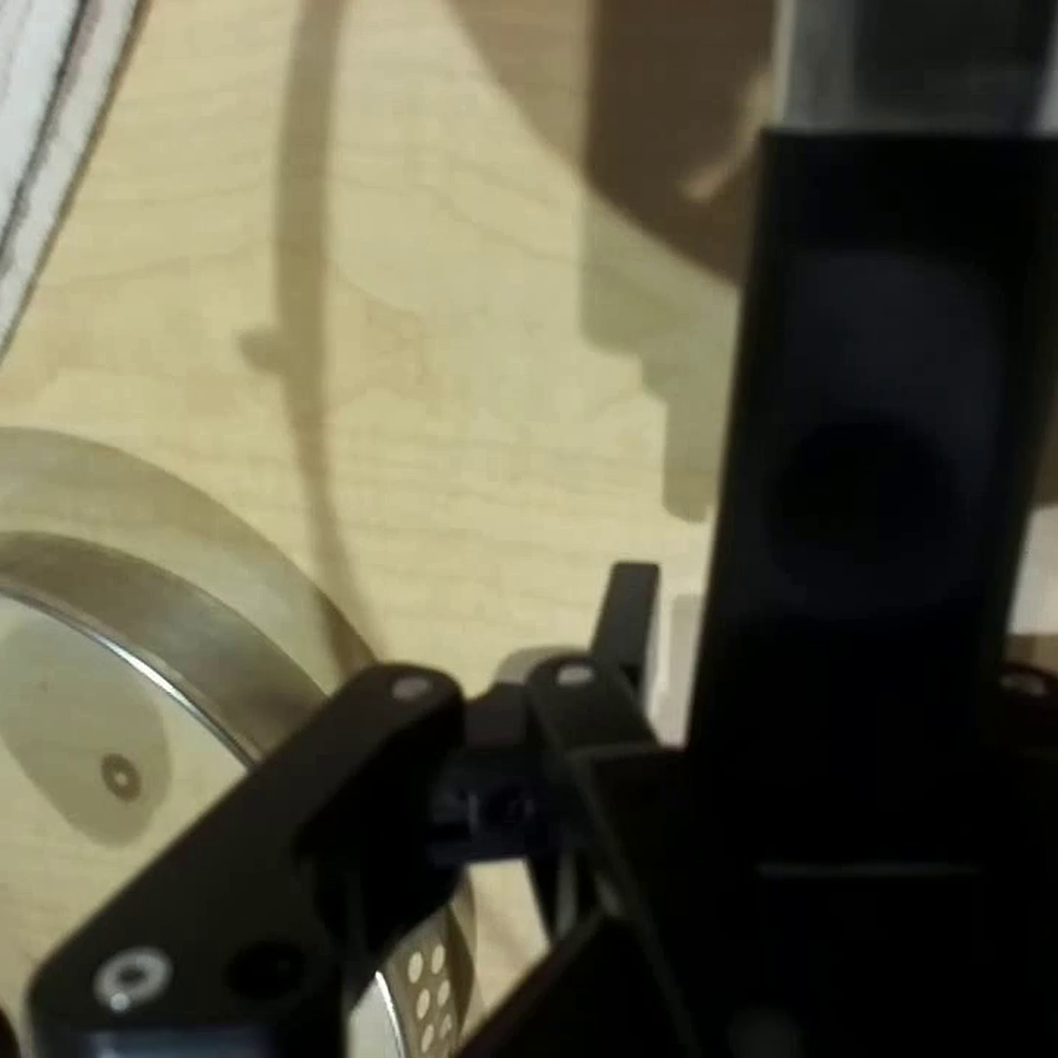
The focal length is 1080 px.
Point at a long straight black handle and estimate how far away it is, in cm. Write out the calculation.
Position in the image: (922, 229)
Endpoints: (725, 468), (1025, 506)
Size in pixels = √((1025 - 725)² + (506 - 468)²) = 302 px
Actual size ≈ 2.8 cm
Distance from the camera = focal length × actual size / size in pixels = 1080 × 2.8 / 302 = 10.0 cm
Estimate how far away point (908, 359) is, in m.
0.10
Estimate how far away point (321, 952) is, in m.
0.09
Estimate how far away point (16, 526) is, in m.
0.25
